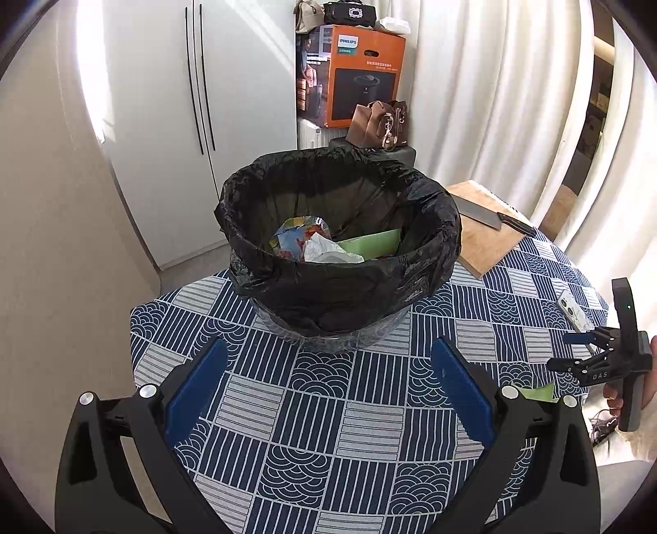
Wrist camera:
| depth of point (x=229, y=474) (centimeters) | 20.2 |
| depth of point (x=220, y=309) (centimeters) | 36.1 |
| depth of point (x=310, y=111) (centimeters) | 111.4 |
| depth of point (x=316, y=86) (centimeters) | 97.3 |
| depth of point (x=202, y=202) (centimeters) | 123.1 |
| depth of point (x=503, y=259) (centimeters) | 45.9 |
